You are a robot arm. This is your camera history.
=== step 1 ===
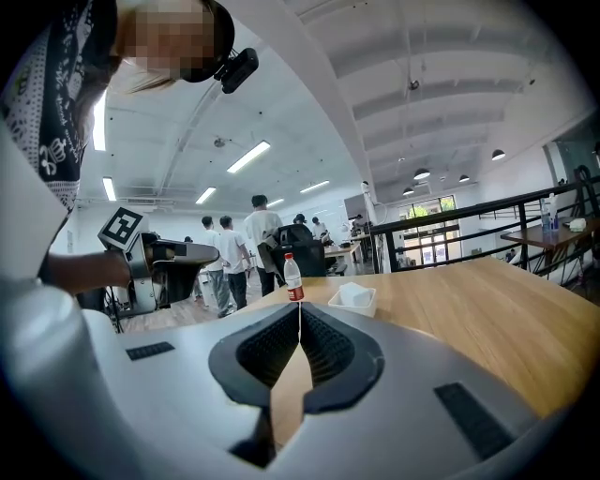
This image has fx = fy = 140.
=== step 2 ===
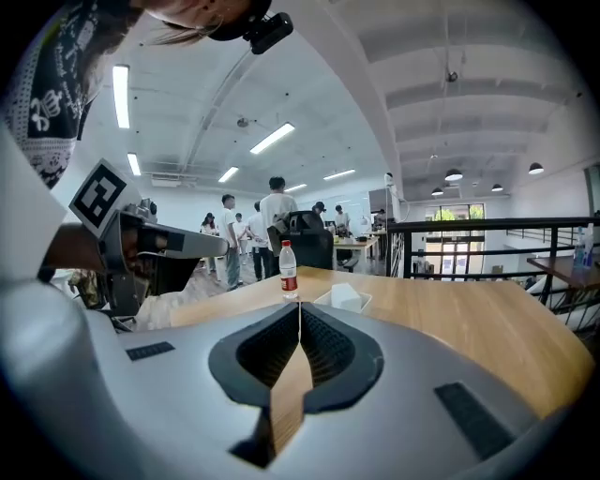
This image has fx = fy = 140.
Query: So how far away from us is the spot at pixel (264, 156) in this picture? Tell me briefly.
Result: 4.43 m.
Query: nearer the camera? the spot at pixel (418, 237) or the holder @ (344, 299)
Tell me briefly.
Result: I'd say the holder @ (344, 299).
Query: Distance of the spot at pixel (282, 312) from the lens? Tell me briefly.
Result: 0.09 m from the camera.
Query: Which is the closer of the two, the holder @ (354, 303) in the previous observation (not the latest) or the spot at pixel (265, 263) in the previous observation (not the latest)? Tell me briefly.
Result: Pretty sure it's the holder @ (354, 303) in the previous observation (not the latest).
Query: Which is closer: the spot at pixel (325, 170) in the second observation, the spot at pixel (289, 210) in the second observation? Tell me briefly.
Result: It's the spot at pixel (289, 210) in the second observation.
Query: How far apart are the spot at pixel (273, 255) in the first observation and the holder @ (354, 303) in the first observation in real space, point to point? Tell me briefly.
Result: ~0.95 m
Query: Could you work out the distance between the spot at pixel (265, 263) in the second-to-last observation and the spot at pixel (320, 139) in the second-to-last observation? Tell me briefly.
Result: Roughly 3.84 m.
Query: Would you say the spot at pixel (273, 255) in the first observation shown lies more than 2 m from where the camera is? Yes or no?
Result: No
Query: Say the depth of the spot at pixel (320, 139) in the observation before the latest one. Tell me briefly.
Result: Its depth is about 3.55 m.
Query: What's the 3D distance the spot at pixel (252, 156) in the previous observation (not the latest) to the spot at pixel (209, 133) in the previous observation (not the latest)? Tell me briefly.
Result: The distance is about 1.23 m.
